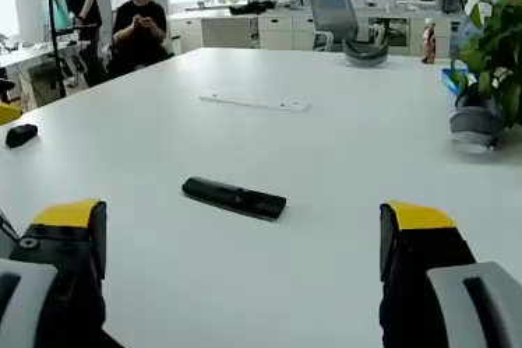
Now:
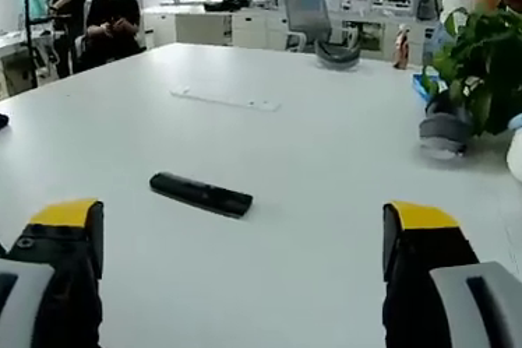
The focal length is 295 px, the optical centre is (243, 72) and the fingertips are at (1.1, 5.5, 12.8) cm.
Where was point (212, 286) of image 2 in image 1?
[242, 290]
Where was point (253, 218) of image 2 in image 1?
[286, 221]
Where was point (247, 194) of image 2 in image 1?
[280, 197]
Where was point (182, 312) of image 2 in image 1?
[210, 315]
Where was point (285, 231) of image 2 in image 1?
[317, 232]
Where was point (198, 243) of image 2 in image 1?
[230, 247]
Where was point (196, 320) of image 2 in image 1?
[224, 324]
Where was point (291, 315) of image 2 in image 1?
[321, 317]
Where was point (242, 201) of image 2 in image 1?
[274, 204]
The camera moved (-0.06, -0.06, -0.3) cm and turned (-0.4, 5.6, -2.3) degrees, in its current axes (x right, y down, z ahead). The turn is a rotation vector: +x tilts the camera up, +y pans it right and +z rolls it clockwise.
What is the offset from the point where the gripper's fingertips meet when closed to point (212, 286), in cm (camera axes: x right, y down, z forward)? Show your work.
Same point in image 1: (242, 290)
Lens distortion: too large to triangulate
Depth by eye ≈ 24.0 cm
Right of the camera ≈ -3.2 cm
Down from the camera ≈ 21.7 cm
From the fingertips = (right, down, depth) - fingertips = (-3.2, 21.7, 24.0) - (1.1, 5.5, 12.8) = (-4.3, 16.2, 11.2) cm
Is that point where the fingertips would close? no
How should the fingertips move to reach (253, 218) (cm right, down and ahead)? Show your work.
Same point in image 1: (286, 221)
Lens distortion: too large to triangulate
Depth by eye ≈ 34.3 cm
Right of the camera ≈ 1.2 cm
Down from the camera ≈ 18.6 cm
From the fingertips = (right, down, depth) - fingertips = (1.2, 18.6, 34.3) - (1.1, 5.5, 12.8) = (0.1, 13.1, 21.5) cm
Is that point where the fingertips would close? no
